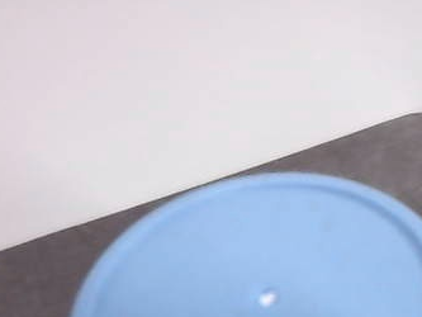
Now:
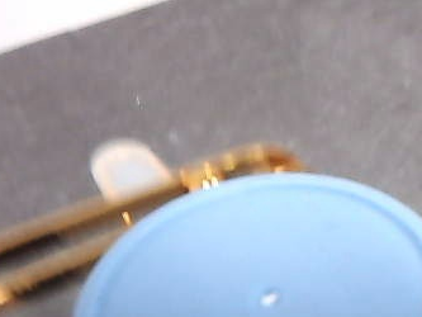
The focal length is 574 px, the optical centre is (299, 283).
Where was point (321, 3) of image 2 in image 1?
hidden
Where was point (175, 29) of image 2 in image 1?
hidden
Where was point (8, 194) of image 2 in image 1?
out of view
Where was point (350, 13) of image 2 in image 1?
hidden
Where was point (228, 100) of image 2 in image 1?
hidden
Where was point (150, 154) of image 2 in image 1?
out of view
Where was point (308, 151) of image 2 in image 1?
out of view
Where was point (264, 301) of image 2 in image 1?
moved
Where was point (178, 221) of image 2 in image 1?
moved
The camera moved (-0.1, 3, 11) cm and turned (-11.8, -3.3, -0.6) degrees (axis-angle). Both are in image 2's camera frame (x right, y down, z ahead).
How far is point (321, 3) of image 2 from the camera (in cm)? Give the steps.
In image 1: hidden, so can't triangulate
Depth ≈ 53.0 cm
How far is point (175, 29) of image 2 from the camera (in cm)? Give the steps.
In image 1: hidden, so can't triangulate
Depth ≈ 50.8 cm
